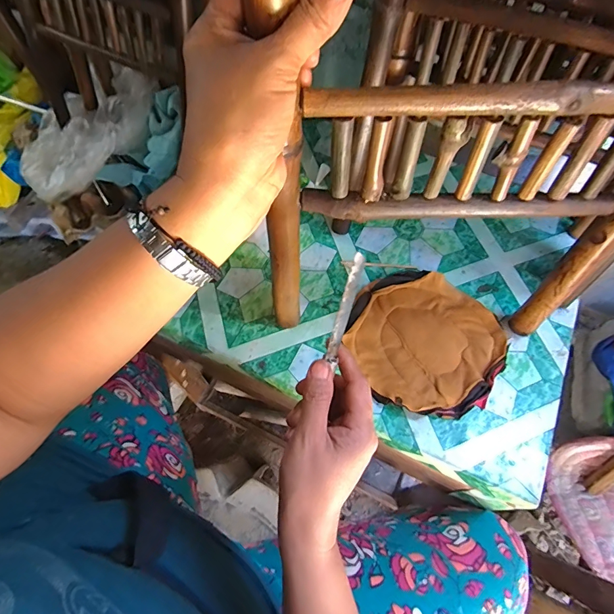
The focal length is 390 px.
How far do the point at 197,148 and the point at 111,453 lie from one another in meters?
0.414

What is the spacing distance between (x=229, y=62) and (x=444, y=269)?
37.1 centimetres

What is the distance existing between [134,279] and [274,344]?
228 mm

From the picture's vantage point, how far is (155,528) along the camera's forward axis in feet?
1.195

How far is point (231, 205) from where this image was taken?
0.684ft

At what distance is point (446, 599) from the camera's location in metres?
0.390

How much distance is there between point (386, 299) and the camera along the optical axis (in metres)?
0.457

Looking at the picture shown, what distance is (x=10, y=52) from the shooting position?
81.8cm

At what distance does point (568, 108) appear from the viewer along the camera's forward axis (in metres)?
0.229

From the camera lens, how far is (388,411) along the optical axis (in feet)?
1.334

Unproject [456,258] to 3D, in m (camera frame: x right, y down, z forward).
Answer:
(0.190, -0.062, 0.498)

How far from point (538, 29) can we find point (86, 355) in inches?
15.71

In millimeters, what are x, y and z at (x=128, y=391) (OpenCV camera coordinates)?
(-241, 114, 529)

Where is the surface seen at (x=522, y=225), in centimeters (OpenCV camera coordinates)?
(28.9, -10.9, 52.3)

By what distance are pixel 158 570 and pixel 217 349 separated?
0.207m

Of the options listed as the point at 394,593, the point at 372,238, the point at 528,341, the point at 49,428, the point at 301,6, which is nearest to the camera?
the point at 301,6

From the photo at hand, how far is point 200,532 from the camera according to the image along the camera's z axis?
39.7cm

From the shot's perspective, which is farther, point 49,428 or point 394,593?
point 394,593

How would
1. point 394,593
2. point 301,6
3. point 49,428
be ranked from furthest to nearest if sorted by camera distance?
point 394,593, point 49,428, point 301,6

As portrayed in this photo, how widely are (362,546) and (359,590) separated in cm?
4.6

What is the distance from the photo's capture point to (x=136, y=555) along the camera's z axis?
33.5 centimetres

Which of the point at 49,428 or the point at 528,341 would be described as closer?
the point at 49,428

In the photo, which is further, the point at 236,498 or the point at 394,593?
the point at 236,498
